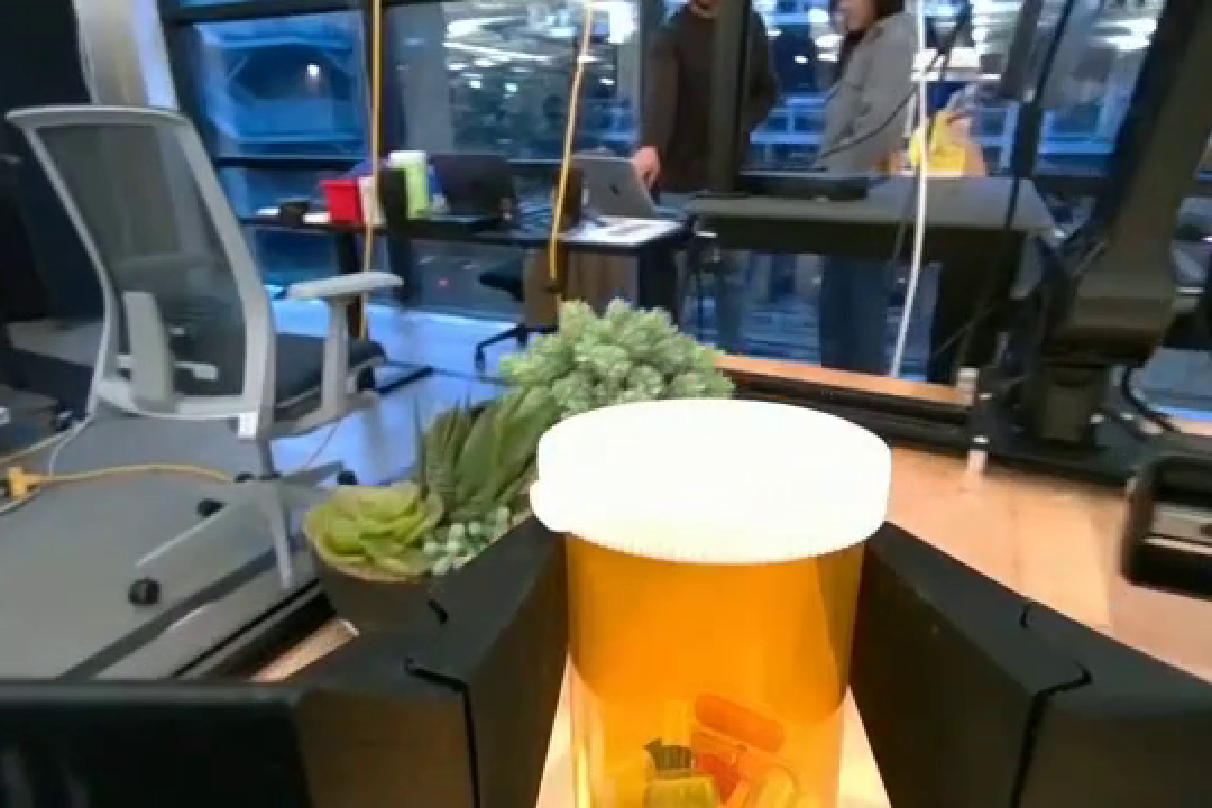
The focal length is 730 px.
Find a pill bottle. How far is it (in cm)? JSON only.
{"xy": [712, 589], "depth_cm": 7.8}
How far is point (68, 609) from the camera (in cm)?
173.5
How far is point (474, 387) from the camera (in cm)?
315.4
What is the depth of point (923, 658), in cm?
7.5
